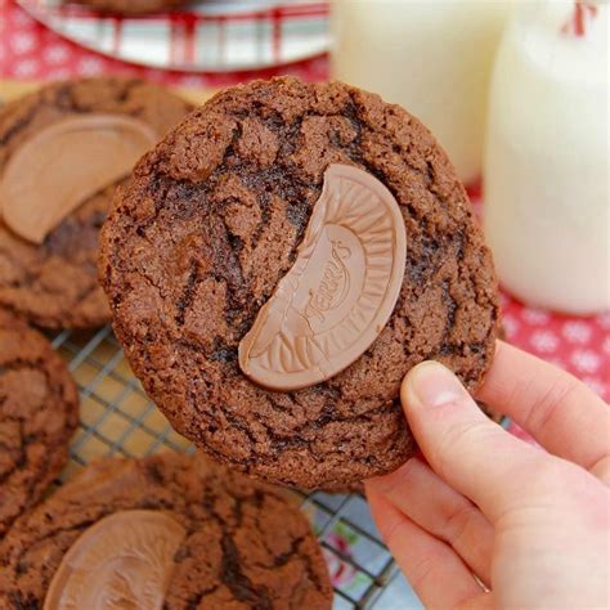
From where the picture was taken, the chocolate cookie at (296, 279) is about 14 inches away.
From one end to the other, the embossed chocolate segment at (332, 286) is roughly 2 inches.
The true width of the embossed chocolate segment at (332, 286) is 1 inch.
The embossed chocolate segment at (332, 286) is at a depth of 14 inches.
